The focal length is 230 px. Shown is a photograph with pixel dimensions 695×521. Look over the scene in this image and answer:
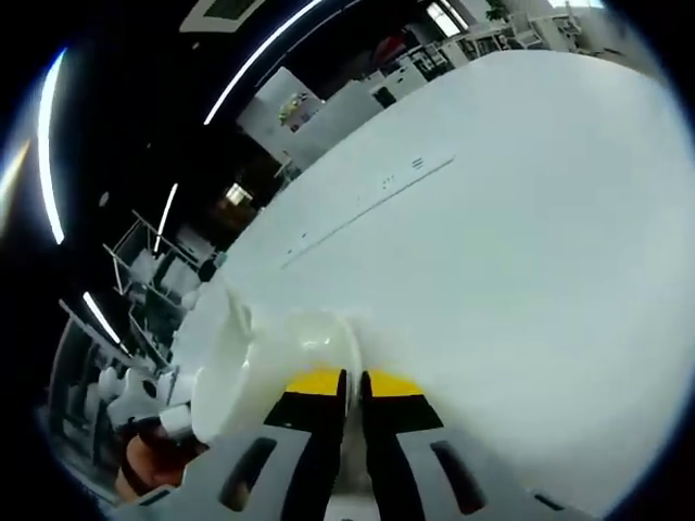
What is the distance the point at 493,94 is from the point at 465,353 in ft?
1.191

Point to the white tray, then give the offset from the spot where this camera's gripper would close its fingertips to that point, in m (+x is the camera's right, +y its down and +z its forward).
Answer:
(234, 369), offset (-0.158, 0.078, 0.107)

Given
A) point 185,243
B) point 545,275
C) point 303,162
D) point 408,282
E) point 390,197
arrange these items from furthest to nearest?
point 185,243
point 303,162
point 390,197
point 408,282
point 545,275

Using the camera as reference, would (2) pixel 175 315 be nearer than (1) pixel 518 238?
No

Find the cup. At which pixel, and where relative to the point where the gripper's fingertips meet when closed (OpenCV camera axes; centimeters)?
(315, 331), offset (-3.9, -0.4, 3.5)

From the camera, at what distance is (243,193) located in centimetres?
480.4

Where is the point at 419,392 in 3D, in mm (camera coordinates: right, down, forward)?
(29, 56, 84)

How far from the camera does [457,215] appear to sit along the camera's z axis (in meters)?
0.157

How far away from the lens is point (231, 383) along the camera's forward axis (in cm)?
22.1

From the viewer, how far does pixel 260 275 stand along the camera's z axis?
0.413 m

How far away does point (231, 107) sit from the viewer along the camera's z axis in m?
3.493

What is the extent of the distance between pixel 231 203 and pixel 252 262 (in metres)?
5.129

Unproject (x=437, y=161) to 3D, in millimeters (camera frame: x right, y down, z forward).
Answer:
(93, -111, 222)

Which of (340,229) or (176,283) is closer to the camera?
(340,229)

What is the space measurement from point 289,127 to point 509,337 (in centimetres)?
406.3

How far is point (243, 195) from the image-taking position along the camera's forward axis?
15.844 feet

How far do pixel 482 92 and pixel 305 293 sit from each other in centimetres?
41.3

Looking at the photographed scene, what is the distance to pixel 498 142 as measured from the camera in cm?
16.6

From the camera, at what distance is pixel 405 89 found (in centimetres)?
214.9
